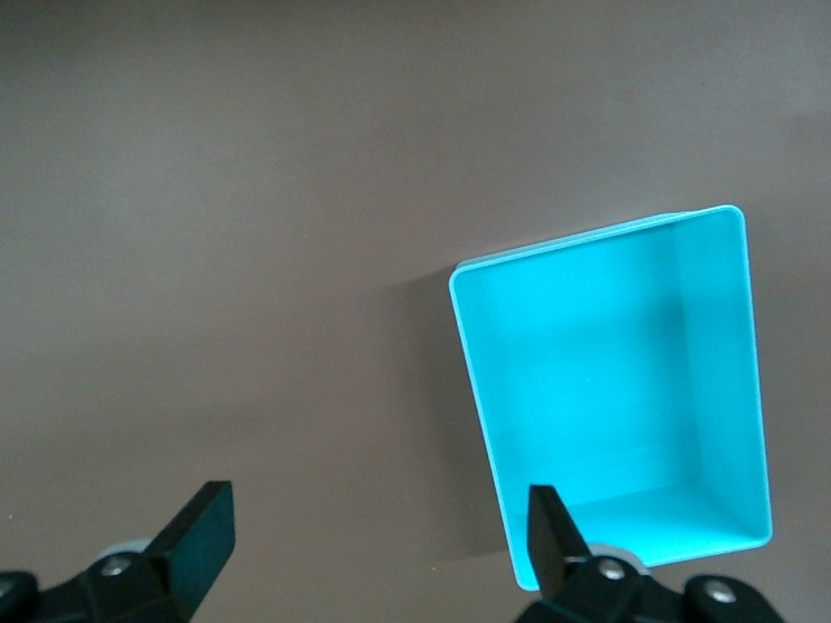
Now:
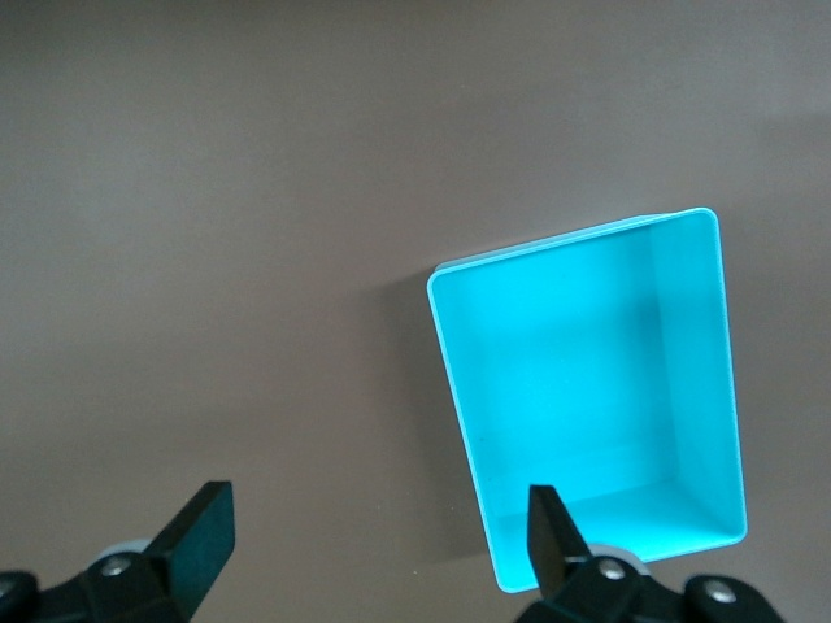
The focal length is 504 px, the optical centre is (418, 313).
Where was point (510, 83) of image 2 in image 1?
[534, 81]
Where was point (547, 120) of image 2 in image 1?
[570, 117]
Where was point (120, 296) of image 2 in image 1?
[148, 292]
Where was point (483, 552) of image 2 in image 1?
[503, 549]
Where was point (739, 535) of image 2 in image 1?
[764, 538]
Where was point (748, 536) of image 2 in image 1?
[773, 539]
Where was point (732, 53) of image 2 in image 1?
[761, 48]
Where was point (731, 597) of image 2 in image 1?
on the gripper
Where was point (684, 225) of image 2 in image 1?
[710, 222]
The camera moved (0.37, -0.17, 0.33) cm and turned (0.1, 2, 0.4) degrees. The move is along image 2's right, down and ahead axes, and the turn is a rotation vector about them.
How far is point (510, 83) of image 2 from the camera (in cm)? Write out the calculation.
In image 1: (534, 81)
Lens distortion: small
With the camera's turn undone = (534, 81) rotated by (-0.1, -2, -0.4) degrees = (514, 83)
Disparity in x = 514 - 510 = 4 px, too small to triangulate
Depth: about 46.5 cm
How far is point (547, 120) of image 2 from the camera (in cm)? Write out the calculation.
In image 1: (570, 117)
Lens distortion: small
With the camera's turn undone = (570, 117) rotated by (-0.1, -2, -0.4) degrees = (550, 119)
Disparity in x = 550 - 547 = 3 px, too small to triangulate
Depth: about 47.3 cm
